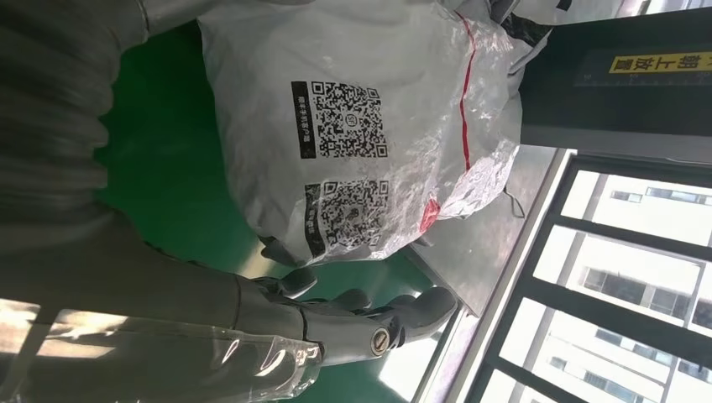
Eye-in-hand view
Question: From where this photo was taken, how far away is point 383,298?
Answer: 501mm

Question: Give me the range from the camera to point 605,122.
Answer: 342mm

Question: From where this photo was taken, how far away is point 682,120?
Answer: 312mm

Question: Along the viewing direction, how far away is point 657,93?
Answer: 332mm

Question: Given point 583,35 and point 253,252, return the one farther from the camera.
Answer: Point 583,35

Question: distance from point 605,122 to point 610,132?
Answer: 12mm

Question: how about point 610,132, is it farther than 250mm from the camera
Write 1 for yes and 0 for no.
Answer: 1

